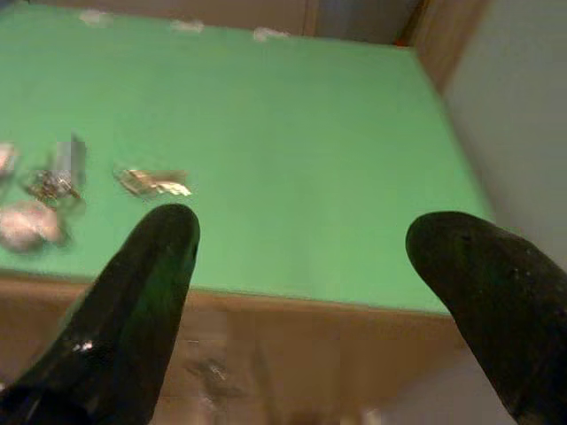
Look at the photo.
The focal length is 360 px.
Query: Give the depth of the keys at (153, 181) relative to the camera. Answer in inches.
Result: 12.0 inches
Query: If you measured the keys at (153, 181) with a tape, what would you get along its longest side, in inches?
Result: 2.0 inches
